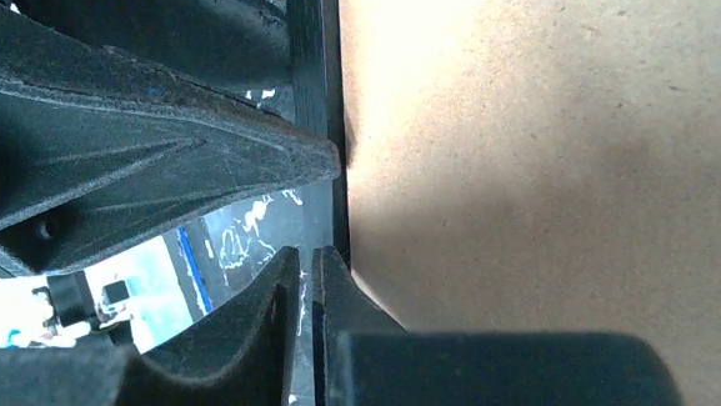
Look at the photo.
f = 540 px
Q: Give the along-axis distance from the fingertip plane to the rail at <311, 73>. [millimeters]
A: 29 mm
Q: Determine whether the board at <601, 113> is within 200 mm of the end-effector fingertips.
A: Yep
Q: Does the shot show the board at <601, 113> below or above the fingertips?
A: Above
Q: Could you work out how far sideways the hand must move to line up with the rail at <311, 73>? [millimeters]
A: Right: 3 mm
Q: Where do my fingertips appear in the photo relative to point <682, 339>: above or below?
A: Above
